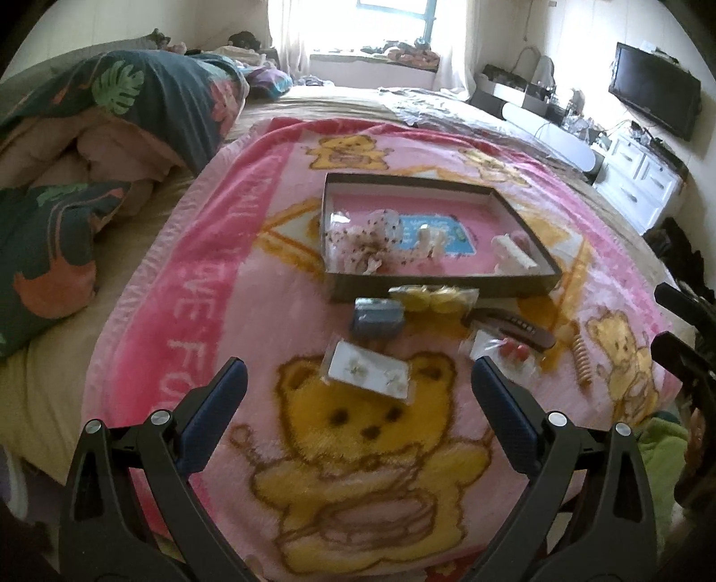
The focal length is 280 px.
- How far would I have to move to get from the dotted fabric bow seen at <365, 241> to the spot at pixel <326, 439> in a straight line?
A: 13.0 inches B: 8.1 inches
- B
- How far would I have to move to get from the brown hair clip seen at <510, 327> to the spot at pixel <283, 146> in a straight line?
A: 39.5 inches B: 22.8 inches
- B
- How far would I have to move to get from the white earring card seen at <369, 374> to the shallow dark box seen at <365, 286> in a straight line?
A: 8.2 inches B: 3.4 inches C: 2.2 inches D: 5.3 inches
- B
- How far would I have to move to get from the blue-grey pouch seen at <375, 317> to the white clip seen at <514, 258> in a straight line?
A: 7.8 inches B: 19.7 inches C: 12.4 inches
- A
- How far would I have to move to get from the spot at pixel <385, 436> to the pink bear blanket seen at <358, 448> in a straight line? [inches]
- 0.9 inches
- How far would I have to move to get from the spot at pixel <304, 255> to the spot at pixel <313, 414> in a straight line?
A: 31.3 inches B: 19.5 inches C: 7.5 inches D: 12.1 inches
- C
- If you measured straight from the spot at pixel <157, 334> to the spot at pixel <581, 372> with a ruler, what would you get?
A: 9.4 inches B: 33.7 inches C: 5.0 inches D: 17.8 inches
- D
